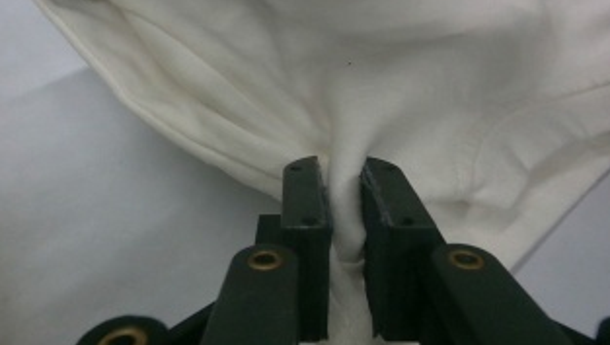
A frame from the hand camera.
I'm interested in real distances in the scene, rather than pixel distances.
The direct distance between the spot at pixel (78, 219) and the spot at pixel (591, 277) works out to 18.3 cm.
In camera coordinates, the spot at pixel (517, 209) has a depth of 15.1 cm.
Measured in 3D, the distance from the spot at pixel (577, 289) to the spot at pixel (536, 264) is 1.7 cm.
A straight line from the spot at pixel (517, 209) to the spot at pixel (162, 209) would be 12.6 cm long.
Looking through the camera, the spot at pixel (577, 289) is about 15.0 cm away.
